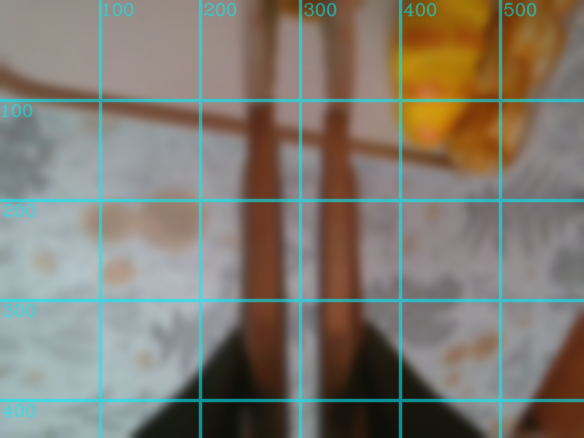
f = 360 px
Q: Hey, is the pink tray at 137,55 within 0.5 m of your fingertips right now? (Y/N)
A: Y
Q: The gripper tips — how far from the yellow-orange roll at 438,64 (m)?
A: approx. 0.20 m
